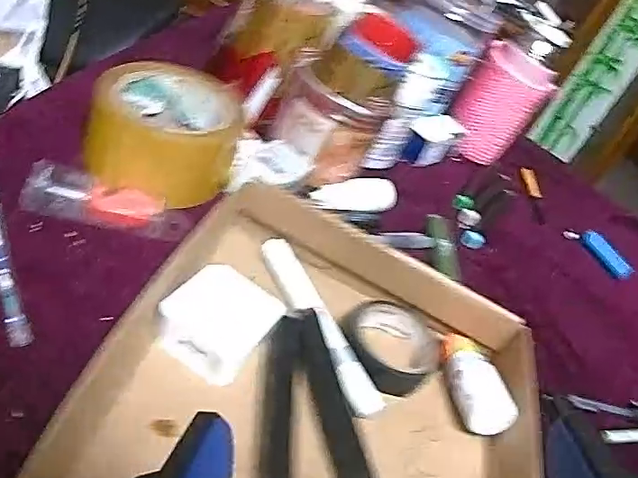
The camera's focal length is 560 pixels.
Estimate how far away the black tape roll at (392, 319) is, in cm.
33.7
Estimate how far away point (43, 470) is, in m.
0.161
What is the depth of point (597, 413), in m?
0.407
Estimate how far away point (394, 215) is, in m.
0.463
